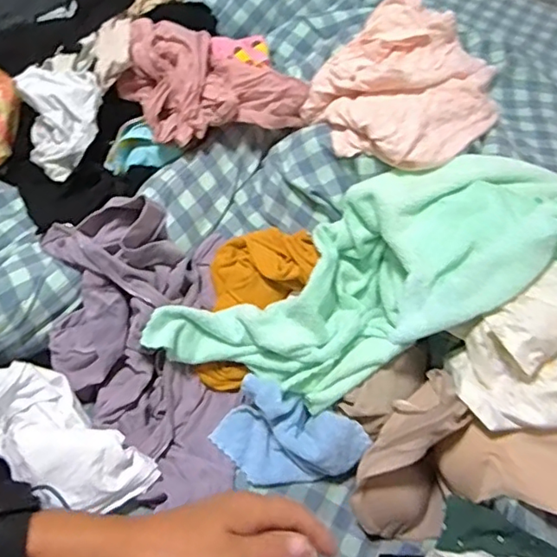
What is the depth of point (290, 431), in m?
0.785
